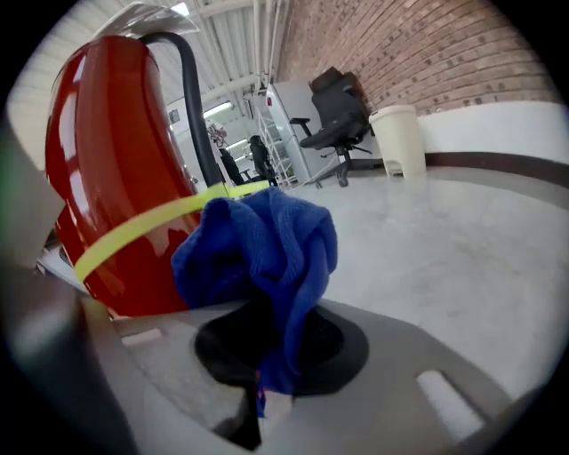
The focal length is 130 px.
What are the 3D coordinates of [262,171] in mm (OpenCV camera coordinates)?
(-468, -1158, 2591)

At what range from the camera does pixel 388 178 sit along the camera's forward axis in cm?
69.7

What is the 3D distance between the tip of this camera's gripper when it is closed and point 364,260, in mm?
212

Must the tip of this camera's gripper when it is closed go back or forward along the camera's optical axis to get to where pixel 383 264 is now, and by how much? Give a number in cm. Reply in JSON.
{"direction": "forward", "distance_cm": 10.3}

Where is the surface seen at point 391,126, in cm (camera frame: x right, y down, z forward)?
(55.0, -52.6, 48.7)

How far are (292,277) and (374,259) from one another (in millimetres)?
223

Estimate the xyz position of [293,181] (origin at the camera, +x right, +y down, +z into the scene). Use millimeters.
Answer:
(189, -1076, 3029)

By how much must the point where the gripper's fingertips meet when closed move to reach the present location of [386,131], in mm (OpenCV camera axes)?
(556, -577, 429)

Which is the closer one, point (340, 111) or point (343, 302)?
point (343, 302)

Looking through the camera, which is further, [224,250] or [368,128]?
[368,128]

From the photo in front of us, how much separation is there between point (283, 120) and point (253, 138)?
3.663ft

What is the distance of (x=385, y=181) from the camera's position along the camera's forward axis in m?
0.66

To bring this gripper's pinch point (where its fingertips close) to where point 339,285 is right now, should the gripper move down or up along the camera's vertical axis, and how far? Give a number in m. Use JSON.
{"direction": "down", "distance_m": 0.048}

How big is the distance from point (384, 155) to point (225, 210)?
95.6cm

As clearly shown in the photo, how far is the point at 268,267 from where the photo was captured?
0.09 m

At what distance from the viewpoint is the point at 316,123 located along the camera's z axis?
1498 mm

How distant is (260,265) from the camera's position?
9.1 centimetres

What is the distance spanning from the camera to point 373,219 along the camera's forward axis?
36.4 centimetres

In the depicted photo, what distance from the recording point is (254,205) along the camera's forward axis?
10.4 centimetres

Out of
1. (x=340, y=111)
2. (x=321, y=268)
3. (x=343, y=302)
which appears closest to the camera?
(x=321, y=268)

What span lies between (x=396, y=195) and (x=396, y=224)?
0.26m

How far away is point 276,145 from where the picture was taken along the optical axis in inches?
109.14

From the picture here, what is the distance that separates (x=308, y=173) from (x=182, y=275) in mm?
1801

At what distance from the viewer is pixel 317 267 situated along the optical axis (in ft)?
0.28

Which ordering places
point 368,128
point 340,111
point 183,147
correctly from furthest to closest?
1. point 340,111
2. point 368,128
3. point 183,147

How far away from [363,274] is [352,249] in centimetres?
8.2

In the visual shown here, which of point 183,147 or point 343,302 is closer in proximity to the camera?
point 343,302
